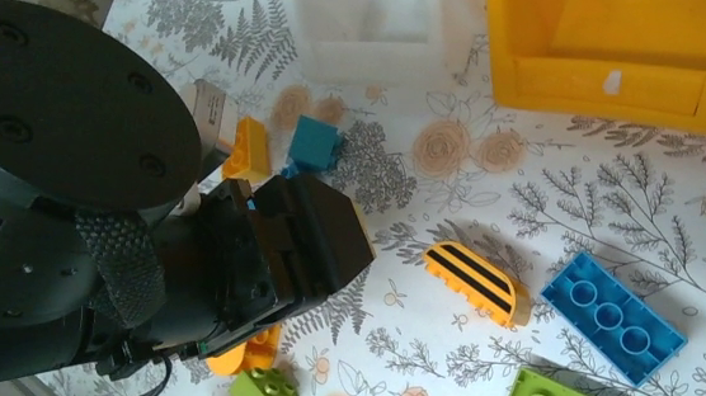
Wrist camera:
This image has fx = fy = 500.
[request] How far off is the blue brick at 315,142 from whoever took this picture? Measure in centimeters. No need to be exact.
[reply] Estimated at 36 centimeters.
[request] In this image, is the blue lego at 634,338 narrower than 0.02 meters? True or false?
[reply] False
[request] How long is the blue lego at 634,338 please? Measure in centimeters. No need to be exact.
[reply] Maybe 6 centimeters.
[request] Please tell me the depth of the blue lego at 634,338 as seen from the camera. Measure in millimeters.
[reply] Somewhere near 232 millimeters.
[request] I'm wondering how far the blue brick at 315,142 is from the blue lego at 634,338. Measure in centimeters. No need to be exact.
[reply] My estimate is 24 centimeters.
